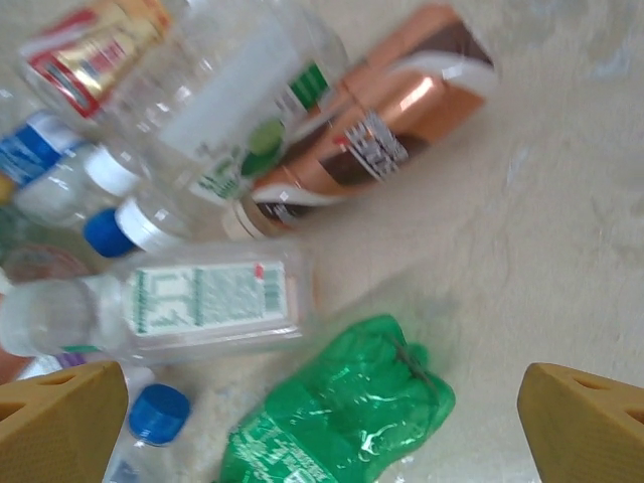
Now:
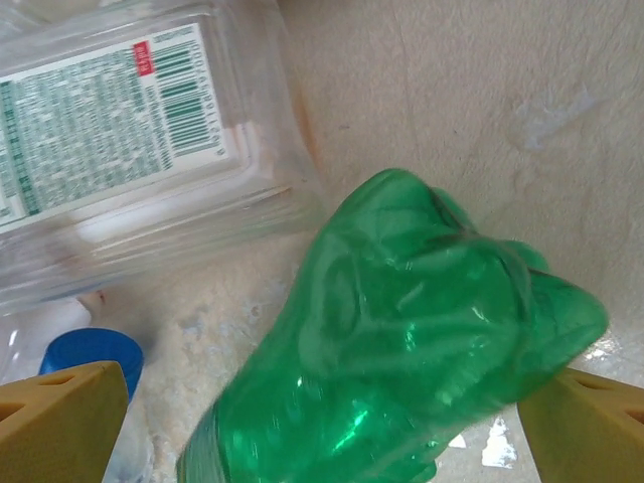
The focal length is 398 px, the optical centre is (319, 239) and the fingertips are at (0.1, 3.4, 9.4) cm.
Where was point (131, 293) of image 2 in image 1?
[188, 366]
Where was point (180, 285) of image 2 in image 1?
[222, 366]
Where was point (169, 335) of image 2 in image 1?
[207, 398]
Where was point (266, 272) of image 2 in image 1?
[278, 366]
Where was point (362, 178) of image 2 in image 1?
[342, 322]
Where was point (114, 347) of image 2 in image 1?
[176, 400]
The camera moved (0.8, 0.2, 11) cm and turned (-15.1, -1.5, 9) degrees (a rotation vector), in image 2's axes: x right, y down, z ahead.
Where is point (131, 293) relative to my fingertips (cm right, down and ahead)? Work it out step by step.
Match in image 1: (188, 366)
Lens distortion: small
With the camera's turn undone = (188, 366) rotated by (15.1, 1.5, -9) degrees = (218, 274)
Shift in x = 218 − 131 = 87 px
Pixels from centre = 218 − 319 = -101 px
Depth = (focal length × move right − pixels from centre × move ahead) / shift = (398 × 0.8 − (-101) × 11) / 87 = (318.4 − (-1111)) / 87 = 1429.4 / 87 = 16.4 cm
Right of the camera = (x − centre x) × depth / focal length = (131 − 319) × 16.4 / 398 = -7.7 cm
Down from the camera = (y − centre y) × depth / focal length = (293 − 239) × 16.4 / 398 = 2.2 cm
Offset = (right, down, depth) − fingertips = (-7.7, 2.2, 16.4) − (0.1, 3.4, 9.4) = (-7.8, -1.2, 7.0) cm
Would closing now pinch that exact spot? no
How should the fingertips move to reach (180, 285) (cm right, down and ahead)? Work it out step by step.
Match in image 1: (222, 366)
Lens distortion: small
With the camera's turn undone = (222, 366) rotated by (15.1, 1.5, -9) degrees = (249, 269)
Shift in x = 249 − 180 = 69 px
Pixels from centre = 249 − 319 = -70 px
Depth = (focal length × move right − pixels from centre × move ahead) / shift = (398 × 0.8 − (-70) × 11) / 69 = (318.4 − (-770)) / 69 = 1088.4 / 69 = 15.8 cm
Right of the camera = (x − centre x) × depth / focal length = (180 − 319) × 15.8 / 398 = -5.5 cm
Down from the camera = (y − centre y) × depth / focal length = (285 − 239) × 15.8 / 398 = 1.8 cm
Offset = (right, down, depth) − fingertips = (-5.5, 1.8, 15.8) − (0.1, 3.4, 9.4) = (-5.6, -1.6, 6.4) cm
Would closing now pinch that exact spot? no
